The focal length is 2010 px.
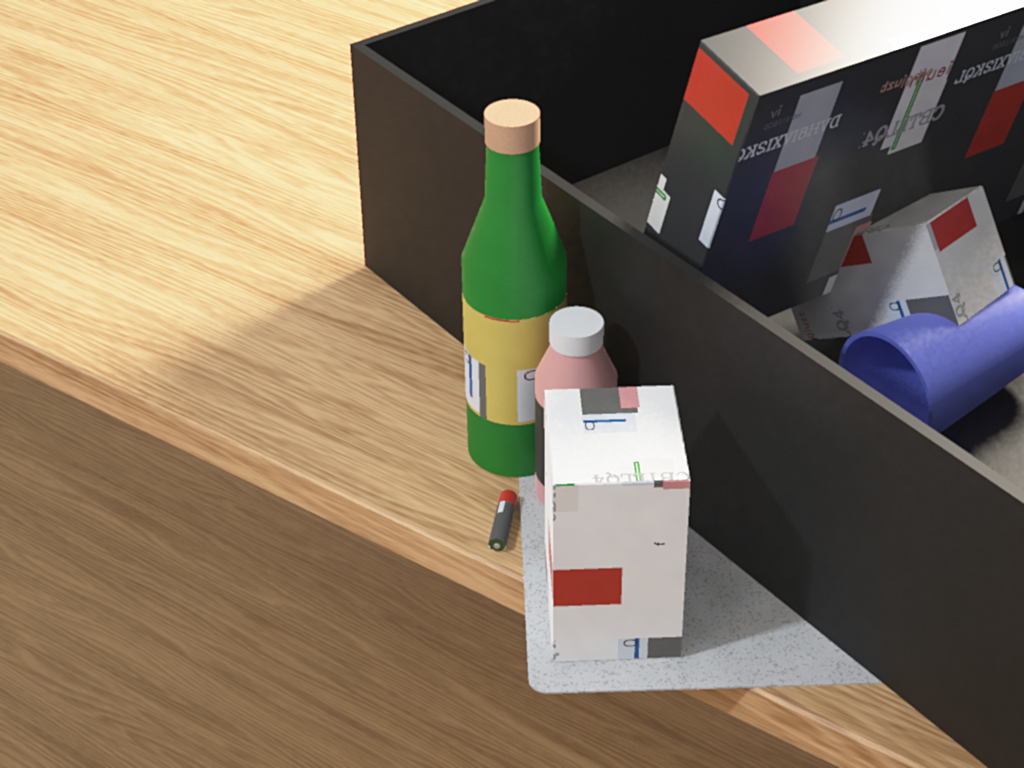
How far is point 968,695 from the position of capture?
3.291 feet

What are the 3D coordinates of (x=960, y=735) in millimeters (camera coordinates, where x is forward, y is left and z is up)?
(1021, -228, -179)

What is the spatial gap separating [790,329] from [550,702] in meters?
0.914

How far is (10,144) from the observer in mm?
1527

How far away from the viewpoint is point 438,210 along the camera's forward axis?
1.269 m

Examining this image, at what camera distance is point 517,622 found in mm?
2233

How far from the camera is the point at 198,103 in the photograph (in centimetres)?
157.4

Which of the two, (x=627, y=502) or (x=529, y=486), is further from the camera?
(x=529, y=486)

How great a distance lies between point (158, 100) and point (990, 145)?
670 mm

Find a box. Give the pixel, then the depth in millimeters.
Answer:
(837,136), 1123 millimeters

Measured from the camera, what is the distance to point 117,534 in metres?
2.360

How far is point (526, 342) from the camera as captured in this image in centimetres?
114.1

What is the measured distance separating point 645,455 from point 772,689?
0.149 m

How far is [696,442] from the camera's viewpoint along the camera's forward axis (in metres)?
1.122

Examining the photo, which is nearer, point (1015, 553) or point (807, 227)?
point (1015, 553)

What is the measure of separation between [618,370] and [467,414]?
0.329ft

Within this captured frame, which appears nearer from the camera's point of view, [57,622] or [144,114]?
[144,114]

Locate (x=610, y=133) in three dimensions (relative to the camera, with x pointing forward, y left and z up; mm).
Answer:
(1460, -72, 182)
